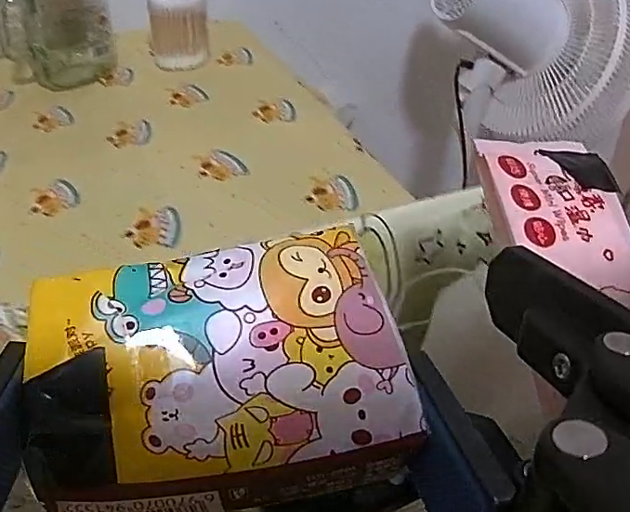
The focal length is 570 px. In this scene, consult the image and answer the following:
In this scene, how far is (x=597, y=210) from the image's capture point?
0.140 metres

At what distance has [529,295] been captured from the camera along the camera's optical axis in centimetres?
11.6

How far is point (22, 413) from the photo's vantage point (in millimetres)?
94

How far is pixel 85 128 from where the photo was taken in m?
0.430

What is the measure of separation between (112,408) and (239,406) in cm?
2.3

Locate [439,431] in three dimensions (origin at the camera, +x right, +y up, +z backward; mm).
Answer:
(22, -30, -95)

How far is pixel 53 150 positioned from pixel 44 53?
0.400ft

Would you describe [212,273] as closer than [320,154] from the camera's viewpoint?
Yes

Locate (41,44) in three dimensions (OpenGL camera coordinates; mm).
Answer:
(-244, 191, -449)

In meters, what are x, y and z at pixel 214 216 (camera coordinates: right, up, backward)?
(-0.064, 0.025, -0.360)

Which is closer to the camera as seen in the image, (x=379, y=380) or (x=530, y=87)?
(x=379, y=380)

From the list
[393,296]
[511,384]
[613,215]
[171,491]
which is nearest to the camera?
[171,491]

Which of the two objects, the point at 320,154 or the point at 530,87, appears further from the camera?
the point at 530,87

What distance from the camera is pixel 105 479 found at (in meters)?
0.092

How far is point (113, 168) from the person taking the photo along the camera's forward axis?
1.290ft

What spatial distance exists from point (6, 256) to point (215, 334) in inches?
10.70

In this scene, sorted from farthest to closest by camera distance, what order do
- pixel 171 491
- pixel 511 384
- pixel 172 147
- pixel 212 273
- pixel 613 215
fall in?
pixel 172 147, pixel 511 384, pixel 613 215, pixel 212 273, pixel 171 491

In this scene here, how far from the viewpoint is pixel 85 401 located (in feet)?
0.318

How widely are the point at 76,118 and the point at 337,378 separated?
0.420 metres

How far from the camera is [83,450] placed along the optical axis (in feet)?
0.306

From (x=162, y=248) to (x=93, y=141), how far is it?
0.469ft

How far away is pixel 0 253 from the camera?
0.321m

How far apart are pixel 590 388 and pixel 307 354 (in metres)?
0.051
